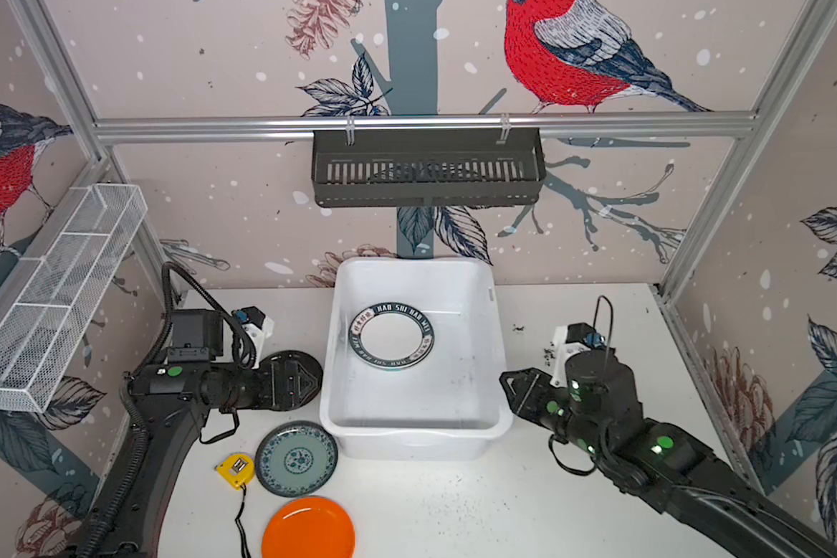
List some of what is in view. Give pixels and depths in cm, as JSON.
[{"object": "orange plastic plate", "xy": [307, 544], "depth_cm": 84.8}]
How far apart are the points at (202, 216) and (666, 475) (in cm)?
99.1
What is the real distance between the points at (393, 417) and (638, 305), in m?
0.647
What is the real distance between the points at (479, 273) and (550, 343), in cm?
22.7
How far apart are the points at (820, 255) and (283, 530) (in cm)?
95.4
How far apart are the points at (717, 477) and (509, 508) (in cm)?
43.2
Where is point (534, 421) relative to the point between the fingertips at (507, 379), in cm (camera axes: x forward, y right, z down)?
-9.1, 1.6, 4.7
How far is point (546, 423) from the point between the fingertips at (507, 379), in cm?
11.0
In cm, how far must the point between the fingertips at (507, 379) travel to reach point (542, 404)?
11.1
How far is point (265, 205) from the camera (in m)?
1.095
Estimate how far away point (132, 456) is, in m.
0.491
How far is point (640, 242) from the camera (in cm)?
117.8
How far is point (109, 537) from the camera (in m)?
0.427
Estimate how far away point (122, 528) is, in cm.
43.6
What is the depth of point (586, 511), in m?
0.892
